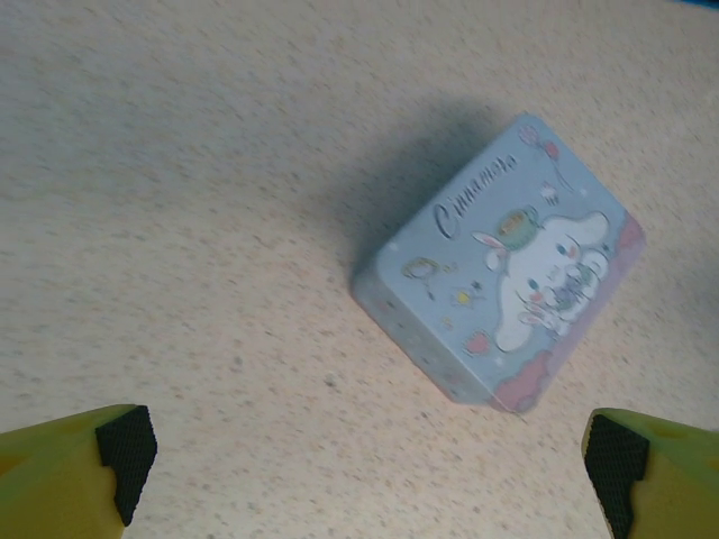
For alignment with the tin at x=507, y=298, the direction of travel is right.
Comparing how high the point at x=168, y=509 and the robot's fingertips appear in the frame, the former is lower.
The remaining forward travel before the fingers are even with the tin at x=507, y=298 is 16.4 centimetres.
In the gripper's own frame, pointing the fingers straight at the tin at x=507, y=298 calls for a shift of 8.6 centimetres right and 6.5 centimetres down.
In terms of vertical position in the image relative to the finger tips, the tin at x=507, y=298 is further up.
